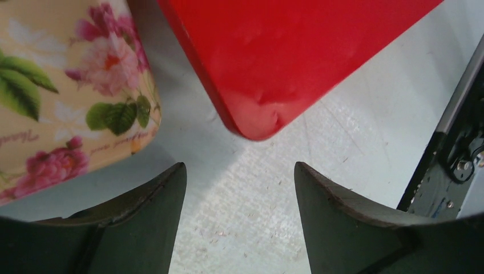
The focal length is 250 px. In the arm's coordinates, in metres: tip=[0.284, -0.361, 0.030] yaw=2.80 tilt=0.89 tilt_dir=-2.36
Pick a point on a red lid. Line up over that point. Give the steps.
Red lid: at (273, 51)
Going straight down, the gripper lands at: (225, 160)
Offset right in the image ≈ -0.010 m, after correcting for the viewing angle (in raw pixels, the point is right of the landing spot)
Offset up in the image ≈ 0.057 m
Image right, in the arm's axes = (cos(yaw), sin(yaw)) = (cos(2.80), sin(2.80)) = (-0.942, 0.335)
Image up, in the arm's axes = (-sin(yaw), cos(yaw)) = (-0.335, -0.942)
Move = offset right * image right + offset up * image up = -0.010 * (-0.942, 0.335) + 0.057 * (-0.335, -0.942) = (-0.010, -0.057) m
Goal = tip + move = (0.284, -0.361) + (-0.010, -0.057) = (0.274, -0.418) m
Distance to move = sqrt((-0.010)^2 + (-0.057)^2) = 0.058 m
Lined up already (within 0.02 m)? 0.058 >= 0.02, so no
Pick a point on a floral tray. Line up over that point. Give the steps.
Floral tray: at (81, 111)
Going straight down, the gripper lands at: (225, 160)
Offset right in the image ≈ -0.081 m
Offset up in the image ≈ 0.034 m
Image right, in the arm's axes = (cos(yaw), sin(yaw)) = (cos(2.80), sin(2.80)) = (-0.942, 0.335)
Image up, in the arm's axes = (-sin(yaw), cos(yaw)) = (-0.335, -0.942)
Move = offset right * image right + offset up * image up = -0.081 * (-0.942, 0.335) + 0.034 * (-0.335, -0.942) = (0.065, -0.059) m
Goal = tip + move = (0.284, -0.361) + (0.065, -0.059) = (0.349, -0.420) m
Distance to move = sqrt(0.065^2 + (-0.059)^2) = 0.088 m
Lined up already (within 0.02 m)? 0.088 >= 0.02, so no
